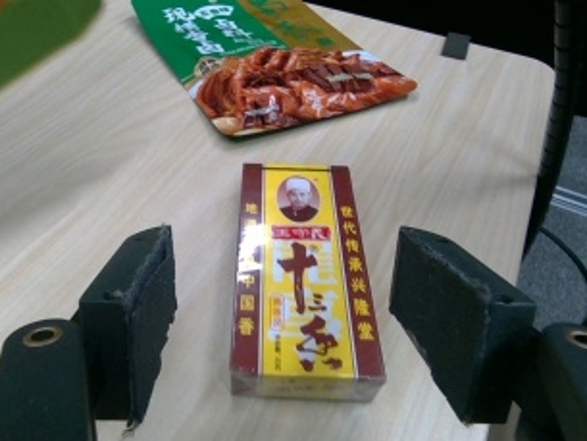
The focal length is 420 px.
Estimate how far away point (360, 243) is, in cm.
19.5
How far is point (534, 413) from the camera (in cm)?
6.7
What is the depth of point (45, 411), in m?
0.05
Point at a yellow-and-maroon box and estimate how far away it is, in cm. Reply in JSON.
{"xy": [305, 280], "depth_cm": 18.1}
